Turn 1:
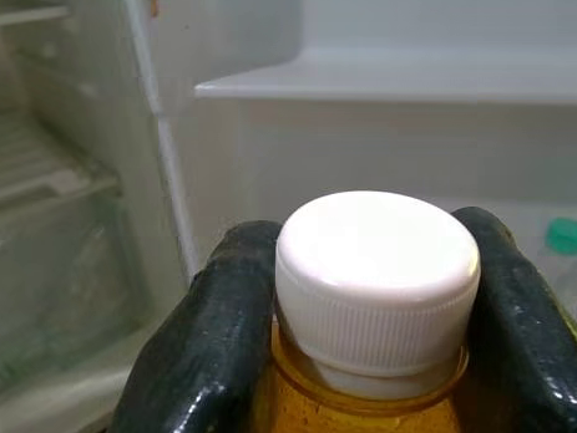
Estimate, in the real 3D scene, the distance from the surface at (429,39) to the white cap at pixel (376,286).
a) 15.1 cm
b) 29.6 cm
b

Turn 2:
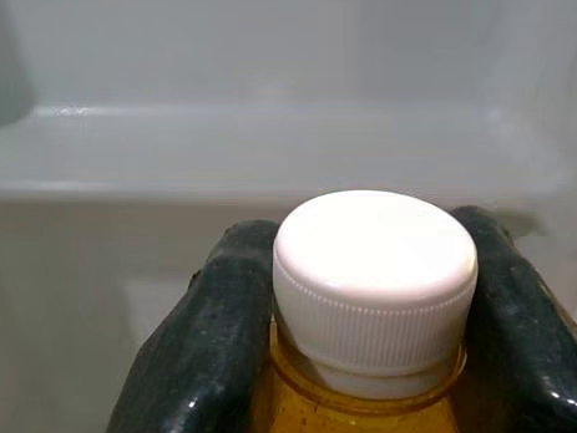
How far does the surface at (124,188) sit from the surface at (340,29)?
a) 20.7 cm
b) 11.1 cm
b

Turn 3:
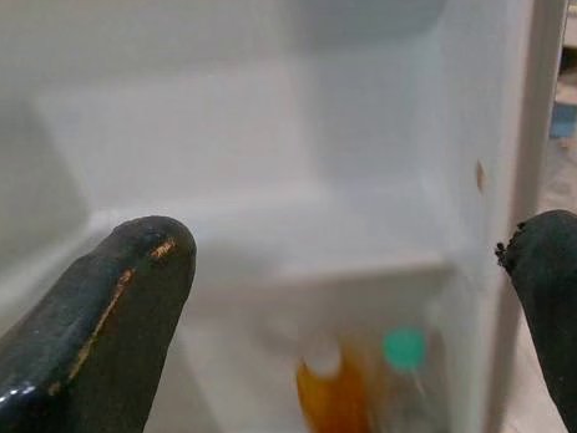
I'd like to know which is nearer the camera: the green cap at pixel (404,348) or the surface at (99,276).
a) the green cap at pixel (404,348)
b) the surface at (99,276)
b

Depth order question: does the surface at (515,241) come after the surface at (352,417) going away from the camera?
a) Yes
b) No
b

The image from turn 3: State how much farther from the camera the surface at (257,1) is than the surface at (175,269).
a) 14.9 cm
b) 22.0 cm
a

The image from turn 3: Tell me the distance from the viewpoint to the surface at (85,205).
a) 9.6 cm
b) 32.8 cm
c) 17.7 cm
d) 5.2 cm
b

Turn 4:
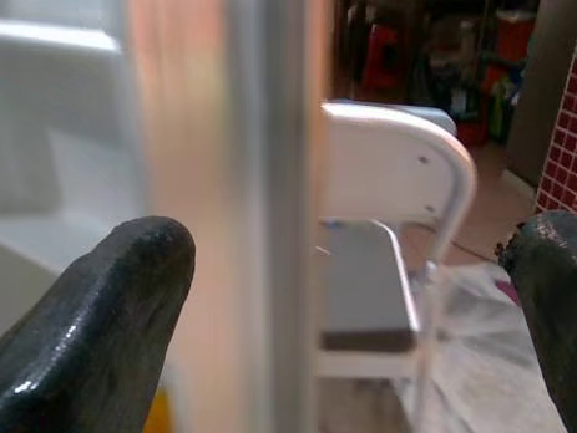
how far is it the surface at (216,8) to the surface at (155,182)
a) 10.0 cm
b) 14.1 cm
a

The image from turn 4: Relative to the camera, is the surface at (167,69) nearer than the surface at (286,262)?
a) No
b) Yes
b

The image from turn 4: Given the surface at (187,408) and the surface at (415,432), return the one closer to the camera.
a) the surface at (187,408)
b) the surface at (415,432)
a

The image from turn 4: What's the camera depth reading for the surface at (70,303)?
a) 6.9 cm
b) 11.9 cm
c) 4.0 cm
a

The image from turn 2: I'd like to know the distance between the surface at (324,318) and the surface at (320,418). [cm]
1.6 cm.

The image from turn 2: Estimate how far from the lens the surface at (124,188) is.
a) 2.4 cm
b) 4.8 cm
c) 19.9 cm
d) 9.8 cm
c

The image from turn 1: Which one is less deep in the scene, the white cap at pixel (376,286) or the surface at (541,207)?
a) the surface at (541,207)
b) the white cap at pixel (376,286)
b

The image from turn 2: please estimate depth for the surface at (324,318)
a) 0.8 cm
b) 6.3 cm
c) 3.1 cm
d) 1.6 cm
b

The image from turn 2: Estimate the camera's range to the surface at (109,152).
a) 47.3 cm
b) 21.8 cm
b

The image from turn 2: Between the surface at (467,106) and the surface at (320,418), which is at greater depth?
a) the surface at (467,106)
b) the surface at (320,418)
a

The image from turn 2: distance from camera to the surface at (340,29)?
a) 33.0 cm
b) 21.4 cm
b

